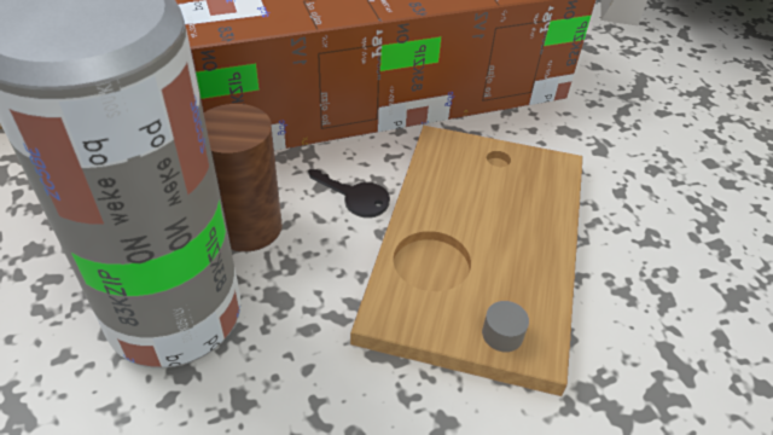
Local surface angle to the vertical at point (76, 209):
0°
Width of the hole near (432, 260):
3 centimeters
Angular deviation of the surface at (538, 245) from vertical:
90°
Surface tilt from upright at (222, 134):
90°
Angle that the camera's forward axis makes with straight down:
44°
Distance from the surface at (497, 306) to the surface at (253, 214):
11 centimeters
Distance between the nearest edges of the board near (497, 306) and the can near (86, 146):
5 centimeters
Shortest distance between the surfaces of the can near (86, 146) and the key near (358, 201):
7 centimeters
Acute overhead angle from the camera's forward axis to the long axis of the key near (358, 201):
68°
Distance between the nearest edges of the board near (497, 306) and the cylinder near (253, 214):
5 centimeters
